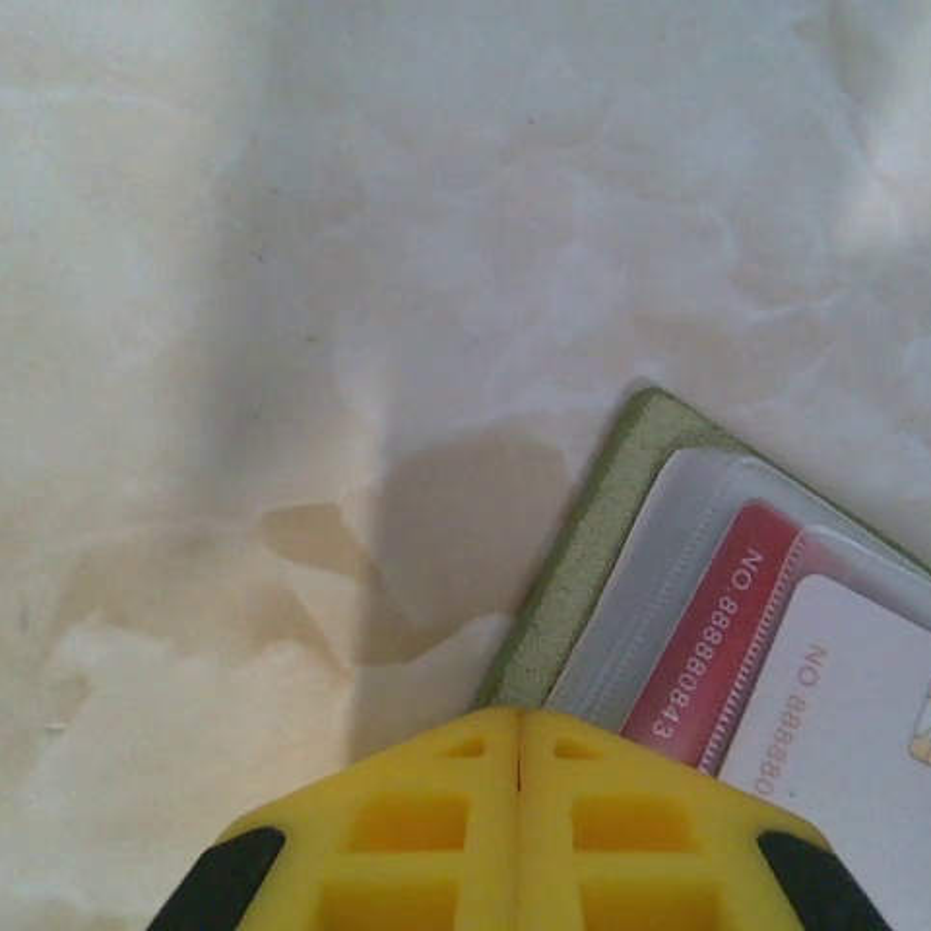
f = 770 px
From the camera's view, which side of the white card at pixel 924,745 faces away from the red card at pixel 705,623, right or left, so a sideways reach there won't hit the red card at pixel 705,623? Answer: right
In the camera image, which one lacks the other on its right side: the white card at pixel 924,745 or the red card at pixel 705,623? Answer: the white card
